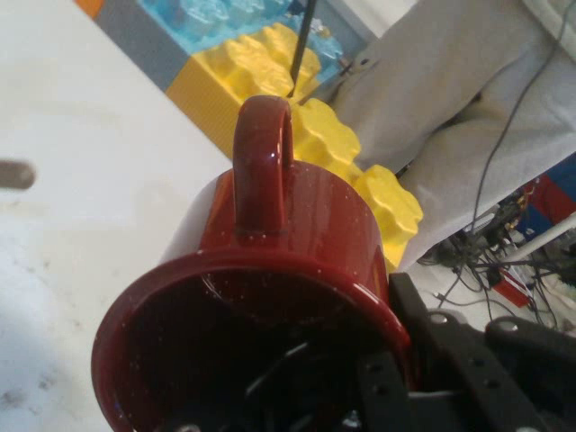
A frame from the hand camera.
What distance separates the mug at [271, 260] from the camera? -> 13cm.
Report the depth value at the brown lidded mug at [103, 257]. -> No brown lidded mug visible.
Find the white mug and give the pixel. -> Not in frame.
